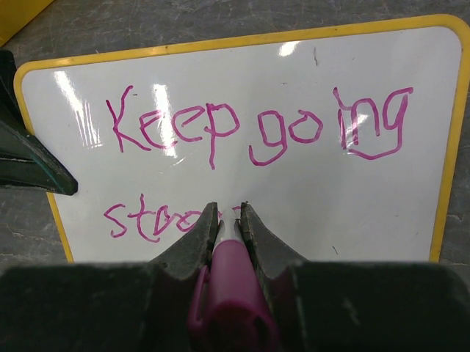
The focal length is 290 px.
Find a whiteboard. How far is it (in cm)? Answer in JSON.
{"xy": [322, 126], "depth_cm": 18.1}
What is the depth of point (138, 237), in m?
0.24
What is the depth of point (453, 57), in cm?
15.6
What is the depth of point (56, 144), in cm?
22.3
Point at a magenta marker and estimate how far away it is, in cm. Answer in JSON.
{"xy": [229, 318], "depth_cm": 6.3}
